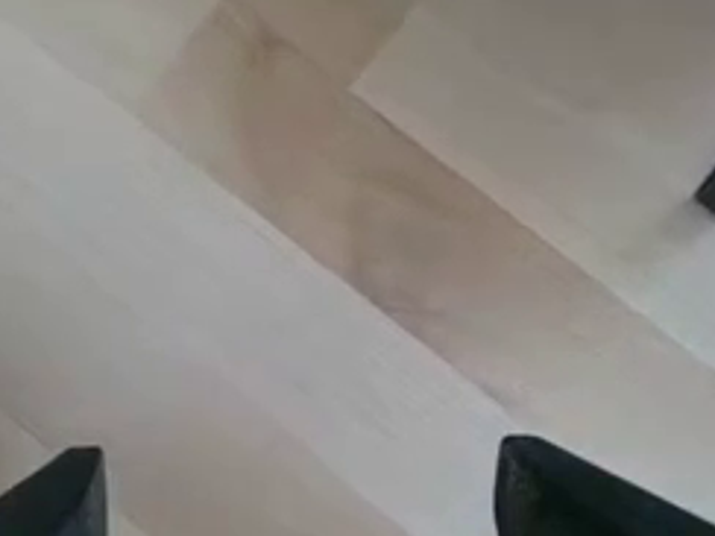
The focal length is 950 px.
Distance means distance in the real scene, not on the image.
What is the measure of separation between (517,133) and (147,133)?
112 mm

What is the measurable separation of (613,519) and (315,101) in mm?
224

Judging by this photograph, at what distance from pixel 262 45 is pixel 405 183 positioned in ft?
0.201

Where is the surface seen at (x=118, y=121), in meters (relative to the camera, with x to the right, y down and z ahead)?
(-0.073, -0.045, 0.285)

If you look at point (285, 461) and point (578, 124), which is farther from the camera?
point (578, 124)

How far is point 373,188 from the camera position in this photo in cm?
29.2

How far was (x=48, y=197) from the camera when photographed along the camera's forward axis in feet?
0.911

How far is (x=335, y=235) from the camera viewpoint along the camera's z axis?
0.944 ft

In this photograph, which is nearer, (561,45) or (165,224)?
(165,224)

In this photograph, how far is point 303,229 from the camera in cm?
28.7

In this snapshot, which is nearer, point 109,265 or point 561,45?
point 109,265

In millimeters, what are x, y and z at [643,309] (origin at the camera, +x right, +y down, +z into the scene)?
(82, 13, 296)

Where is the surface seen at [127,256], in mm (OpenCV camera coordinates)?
(-69, -4, 278)

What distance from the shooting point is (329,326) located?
0.925 ft

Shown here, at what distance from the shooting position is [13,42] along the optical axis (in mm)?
286

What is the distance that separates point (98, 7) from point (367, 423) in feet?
0.497

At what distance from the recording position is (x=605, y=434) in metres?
0.287

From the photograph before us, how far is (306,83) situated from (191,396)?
0.102m

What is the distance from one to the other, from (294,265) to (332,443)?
0.054 metres

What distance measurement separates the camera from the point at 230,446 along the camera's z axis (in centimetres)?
27.1

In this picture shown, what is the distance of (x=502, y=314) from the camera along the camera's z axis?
290mm
